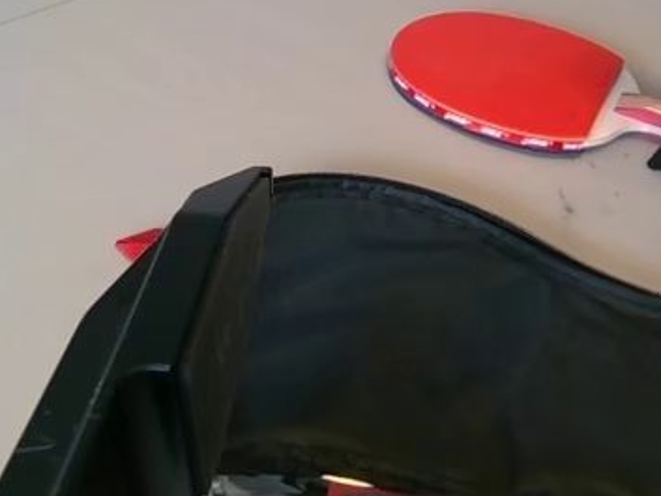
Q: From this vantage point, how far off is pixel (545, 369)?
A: 29.7cm
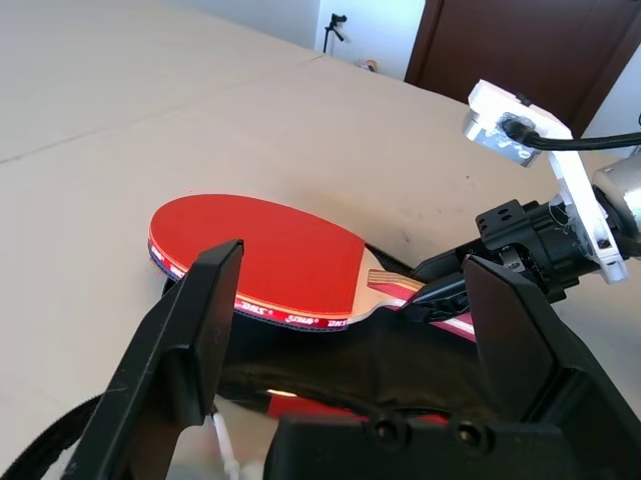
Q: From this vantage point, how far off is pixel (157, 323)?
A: 8.3cm
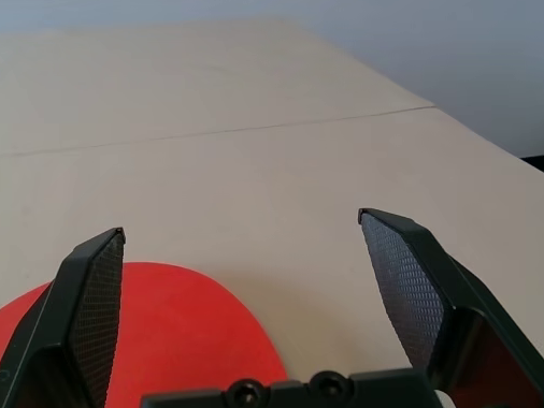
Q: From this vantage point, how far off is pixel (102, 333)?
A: 9.9cm
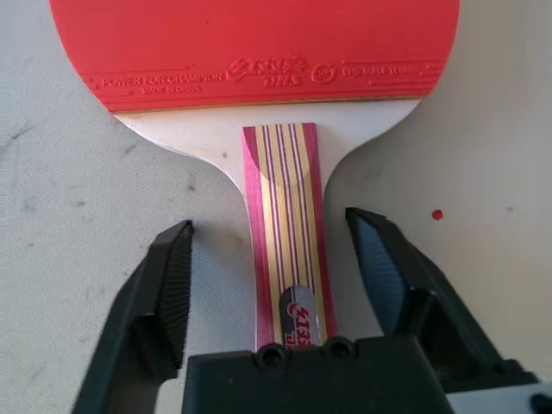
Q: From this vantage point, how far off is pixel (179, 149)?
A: 12.6cm
